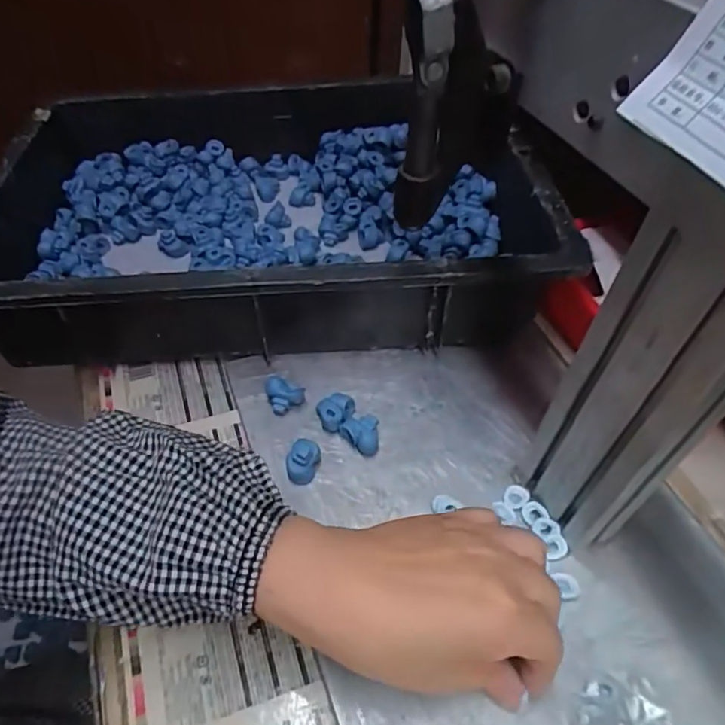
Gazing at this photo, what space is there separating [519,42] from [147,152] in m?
0.444

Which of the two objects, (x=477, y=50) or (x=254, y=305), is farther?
(x=254, y=305)

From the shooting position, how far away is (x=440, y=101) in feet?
0.881

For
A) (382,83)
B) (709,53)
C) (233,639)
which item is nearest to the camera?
(709,53)

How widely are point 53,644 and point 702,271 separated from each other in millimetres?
545

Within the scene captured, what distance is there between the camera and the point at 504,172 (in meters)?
0.490

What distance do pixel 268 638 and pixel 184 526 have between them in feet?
0.363

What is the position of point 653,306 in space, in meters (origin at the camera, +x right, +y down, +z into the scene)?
(0.119, -0.023, 0.236)

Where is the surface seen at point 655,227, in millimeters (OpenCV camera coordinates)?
(112, -52, 220)

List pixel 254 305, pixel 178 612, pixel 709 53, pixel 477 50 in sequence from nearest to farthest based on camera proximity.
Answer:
pixel 709 53 → pixel 477 50 → pixel 178 612 → pixel 254 305

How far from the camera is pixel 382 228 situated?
53.1cm

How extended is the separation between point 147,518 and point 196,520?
0.030m

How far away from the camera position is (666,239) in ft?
0.715

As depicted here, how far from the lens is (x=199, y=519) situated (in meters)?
0.249

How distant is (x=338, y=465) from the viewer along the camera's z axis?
0.375m

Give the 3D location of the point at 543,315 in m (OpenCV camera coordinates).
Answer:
(0.146, -0.039, 0.460)

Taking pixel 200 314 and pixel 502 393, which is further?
pixel 502 393

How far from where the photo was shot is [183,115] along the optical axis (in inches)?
22.86

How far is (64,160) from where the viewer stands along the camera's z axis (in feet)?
2.003

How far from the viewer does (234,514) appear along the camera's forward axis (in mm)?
256

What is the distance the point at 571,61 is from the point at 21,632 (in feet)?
1.855

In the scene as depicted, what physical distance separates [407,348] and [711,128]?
28.9 centimetres

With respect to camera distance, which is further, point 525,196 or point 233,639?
point 525,196
